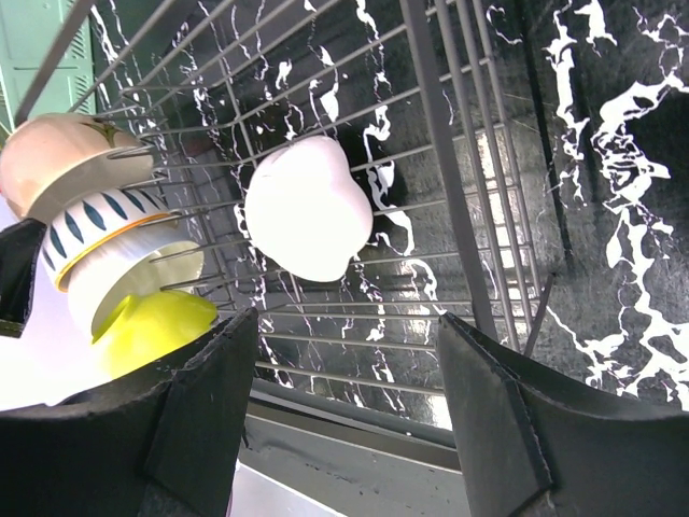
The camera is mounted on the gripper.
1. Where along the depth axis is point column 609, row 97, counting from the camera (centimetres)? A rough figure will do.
About 19 centimetres
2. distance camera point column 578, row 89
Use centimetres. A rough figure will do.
About 19 centimetres
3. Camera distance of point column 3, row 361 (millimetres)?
About 645 millimetres
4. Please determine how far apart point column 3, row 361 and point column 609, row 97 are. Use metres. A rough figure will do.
About 0.83 metres
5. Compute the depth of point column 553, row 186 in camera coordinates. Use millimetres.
About 214 millimetres
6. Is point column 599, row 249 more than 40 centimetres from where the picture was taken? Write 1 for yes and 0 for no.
0
